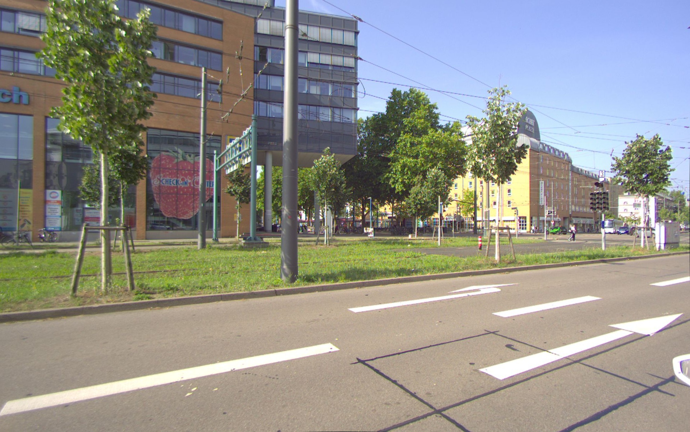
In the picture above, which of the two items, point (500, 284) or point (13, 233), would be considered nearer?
point (500, 284)

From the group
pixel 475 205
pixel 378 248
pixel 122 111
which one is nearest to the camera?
pixel 122 111

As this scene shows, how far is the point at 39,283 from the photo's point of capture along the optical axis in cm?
828

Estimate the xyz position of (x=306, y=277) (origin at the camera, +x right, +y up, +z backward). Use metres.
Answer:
(-0.94, -1.29, -8.11)

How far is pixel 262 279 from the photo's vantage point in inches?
333

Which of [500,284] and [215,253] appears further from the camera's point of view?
[215,253]

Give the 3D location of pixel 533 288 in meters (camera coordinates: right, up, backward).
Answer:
(4.00, -1.44, -7.63)

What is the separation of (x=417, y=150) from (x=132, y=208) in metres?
31.9

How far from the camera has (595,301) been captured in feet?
21.6

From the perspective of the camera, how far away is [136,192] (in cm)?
3337

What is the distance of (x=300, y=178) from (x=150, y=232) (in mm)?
37320

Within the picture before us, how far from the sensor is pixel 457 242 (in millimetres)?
25714

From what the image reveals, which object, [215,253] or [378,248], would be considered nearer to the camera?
[215,253]

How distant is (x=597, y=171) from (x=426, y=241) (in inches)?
439

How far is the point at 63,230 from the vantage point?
31344 millimetres

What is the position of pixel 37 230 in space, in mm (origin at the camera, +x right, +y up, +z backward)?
(-25330, -944, -28903)

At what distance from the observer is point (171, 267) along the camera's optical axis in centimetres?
1175

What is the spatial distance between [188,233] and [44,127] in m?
14.5

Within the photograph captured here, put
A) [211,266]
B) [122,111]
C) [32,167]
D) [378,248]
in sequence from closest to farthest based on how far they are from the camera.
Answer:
[122,111], [211,266], [378,248], [32,167]

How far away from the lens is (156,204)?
34438 mm

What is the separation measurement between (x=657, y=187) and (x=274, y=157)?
134 ft

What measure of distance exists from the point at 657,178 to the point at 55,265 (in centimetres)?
2638

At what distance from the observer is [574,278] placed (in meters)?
8.87
